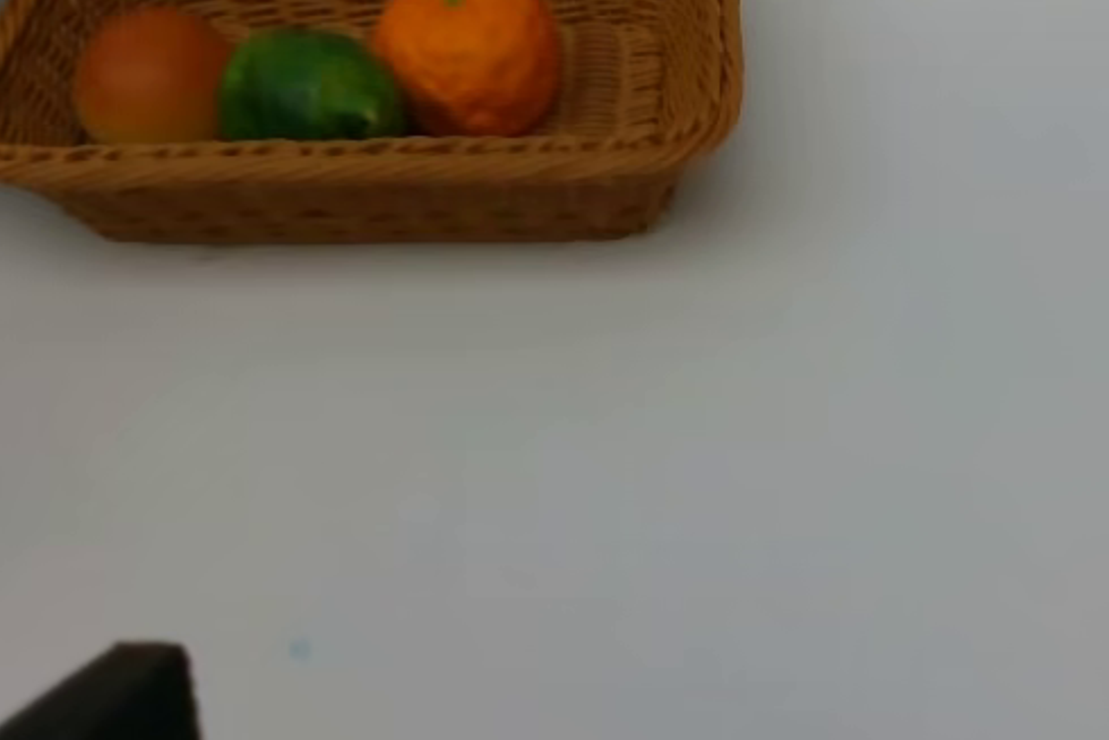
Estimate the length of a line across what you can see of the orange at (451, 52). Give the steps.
True span: about 7.5 cm
Opposite edges: (379, 52), (560, 52)
Span in the image = 560 - 379 = 181 px
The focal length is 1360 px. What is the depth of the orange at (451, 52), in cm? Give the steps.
Distance = focal length * true span / span in the image = 1360 * 7.5 / 181 = 56.4 cm
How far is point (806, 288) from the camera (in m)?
0.54
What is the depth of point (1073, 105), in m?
0.61
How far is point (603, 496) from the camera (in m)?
0.47
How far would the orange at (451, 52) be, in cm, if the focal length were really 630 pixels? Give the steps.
Distance = focal length * true span / span in the image = 630 * 7.5 / 181 = 26.1 cm
